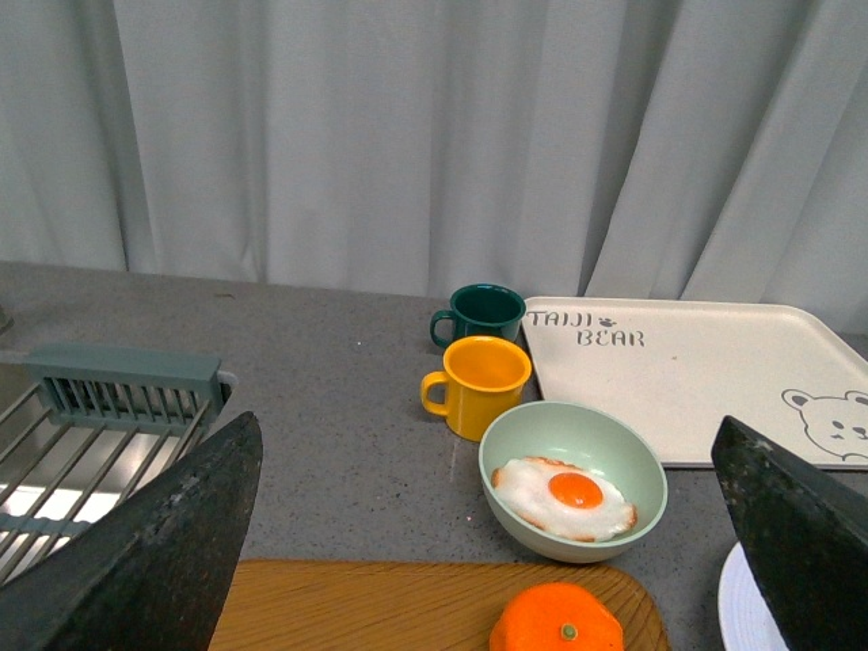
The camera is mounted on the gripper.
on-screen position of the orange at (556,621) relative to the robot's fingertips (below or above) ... below
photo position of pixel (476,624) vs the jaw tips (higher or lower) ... lower
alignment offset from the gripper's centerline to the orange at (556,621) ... right 5.4 cm, then down 20.3 cm
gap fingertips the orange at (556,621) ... 22.8 cm
